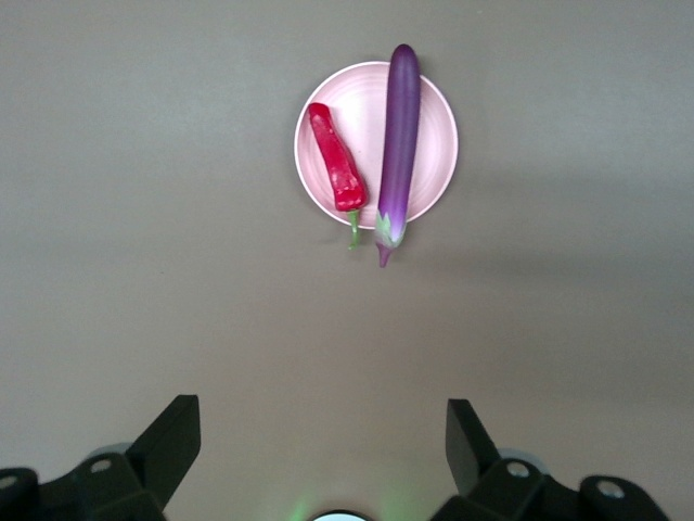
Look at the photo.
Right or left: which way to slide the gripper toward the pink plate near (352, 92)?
Right

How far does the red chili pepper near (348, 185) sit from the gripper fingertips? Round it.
0.38 m

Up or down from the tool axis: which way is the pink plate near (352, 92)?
Up

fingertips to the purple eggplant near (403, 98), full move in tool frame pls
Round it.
Right: 0.07 m / up: 0.22 m / forward: 0.32 m

